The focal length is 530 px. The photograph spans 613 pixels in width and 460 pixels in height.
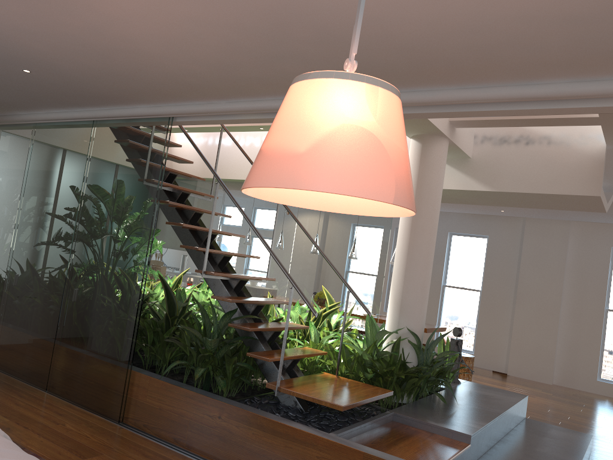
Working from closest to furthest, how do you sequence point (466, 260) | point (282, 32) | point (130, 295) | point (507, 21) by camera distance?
point (507, 21), point (282, 32), point (130, 295), point (466, 260)

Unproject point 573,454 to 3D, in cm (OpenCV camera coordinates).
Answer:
(214, 180, 426)

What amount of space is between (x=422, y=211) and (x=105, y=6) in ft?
9.54

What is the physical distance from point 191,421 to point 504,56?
9.52 ft

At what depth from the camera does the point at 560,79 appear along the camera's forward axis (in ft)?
8.00

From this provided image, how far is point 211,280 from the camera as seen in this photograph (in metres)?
4.22

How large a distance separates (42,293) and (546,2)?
4.33 meters

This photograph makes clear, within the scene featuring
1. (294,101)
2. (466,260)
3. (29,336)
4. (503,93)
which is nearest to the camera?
(294,101)

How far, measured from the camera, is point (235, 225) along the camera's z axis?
674 cm

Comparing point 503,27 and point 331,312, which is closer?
point 503,27

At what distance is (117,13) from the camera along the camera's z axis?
243 cm

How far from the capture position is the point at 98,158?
4384mm

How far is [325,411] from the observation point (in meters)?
3.64

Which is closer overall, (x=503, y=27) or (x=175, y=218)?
(x=503, y=27)

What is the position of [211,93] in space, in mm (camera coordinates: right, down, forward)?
(-621, -885, 3452)

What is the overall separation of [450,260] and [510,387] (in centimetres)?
280

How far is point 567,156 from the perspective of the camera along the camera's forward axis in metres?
4.63

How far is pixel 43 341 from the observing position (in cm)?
445

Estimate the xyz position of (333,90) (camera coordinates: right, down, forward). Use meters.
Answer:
(0.05, -0.26, 0.97)

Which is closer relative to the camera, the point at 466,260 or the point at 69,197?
the point at 69,197

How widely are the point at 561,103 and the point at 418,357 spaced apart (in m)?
2.46

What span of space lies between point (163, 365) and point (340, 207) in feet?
10.3

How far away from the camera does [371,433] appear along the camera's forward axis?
3.48 m
